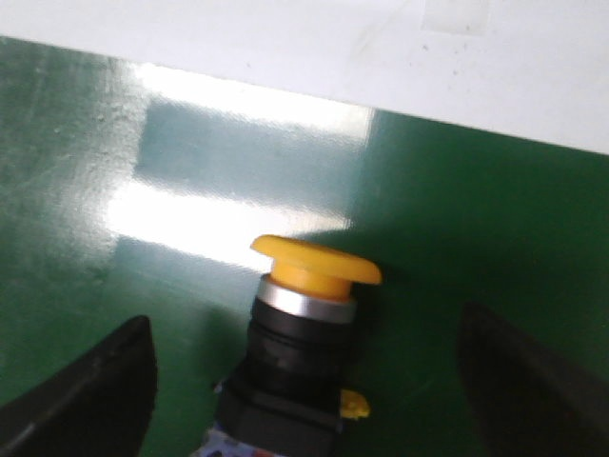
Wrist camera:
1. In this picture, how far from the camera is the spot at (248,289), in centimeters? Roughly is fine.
14 centimeters
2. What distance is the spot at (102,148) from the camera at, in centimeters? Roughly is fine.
15 centimeters
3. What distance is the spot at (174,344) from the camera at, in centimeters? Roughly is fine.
14 centimeters
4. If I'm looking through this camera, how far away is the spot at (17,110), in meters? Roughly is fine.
0.15 meters
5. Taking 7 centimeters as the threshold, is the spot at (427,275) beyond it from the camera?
yes
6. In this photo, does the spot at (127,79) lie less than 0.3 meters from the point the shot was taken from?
yes
